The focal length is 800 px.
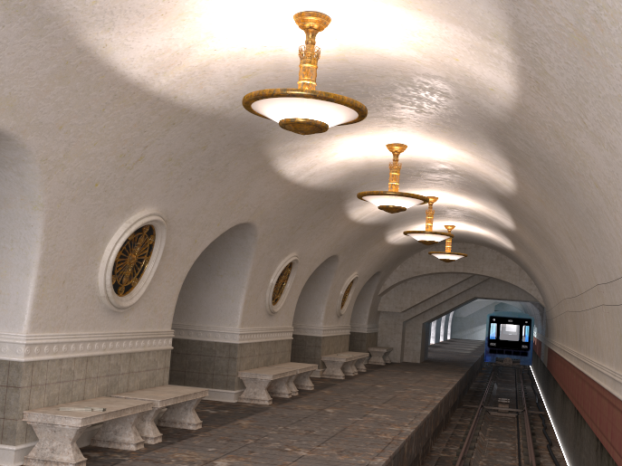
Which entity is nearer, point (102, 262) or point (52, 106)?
point (52, 106)

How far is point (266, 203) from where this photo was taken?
1196cm

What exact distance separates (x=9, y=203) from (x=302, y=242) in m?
8.01

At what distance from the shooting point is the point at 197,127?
8.47 m

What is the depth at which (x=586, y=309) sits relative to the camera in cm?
1143

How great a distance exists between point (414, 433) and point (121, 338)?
182 inches

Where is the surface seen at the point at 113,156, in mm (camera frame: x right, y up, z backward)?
(-1886, 726, -7829)

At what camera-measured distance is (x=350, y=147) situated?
11.2 metres

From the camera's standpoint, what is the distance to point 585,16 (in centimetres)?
401

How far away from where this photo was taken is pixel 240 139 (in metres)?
9.38

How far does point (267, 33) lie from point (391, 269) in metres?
18.5

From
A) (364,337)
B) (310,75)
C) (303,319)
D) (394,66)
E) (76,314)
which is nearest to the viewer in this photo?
(310,75)

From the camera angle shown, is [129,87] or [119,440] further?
[119,440]

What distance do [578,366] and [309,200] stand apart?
530 cm

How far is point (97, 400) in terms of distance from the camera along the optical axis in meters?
8.72

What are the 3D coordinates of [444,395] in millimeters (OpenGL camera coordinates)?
(2812, -3444, -16748)

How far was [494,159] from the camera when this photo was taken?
997 cm

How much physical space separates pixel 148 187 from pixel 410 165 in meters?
5.11

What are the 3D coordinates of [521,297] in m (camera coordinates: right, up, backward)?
(7.14, -2.17, -26.81)

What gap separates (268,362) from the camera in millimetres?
15073

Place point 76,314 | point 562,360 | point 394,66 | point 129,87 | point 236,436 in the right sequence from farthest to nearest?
point 562,360, point 236,436, point 76,314, point 394,66, point 129,87

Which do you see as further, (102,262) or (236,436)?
(236,436)

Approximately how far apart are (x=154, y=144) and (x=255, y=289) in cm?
598
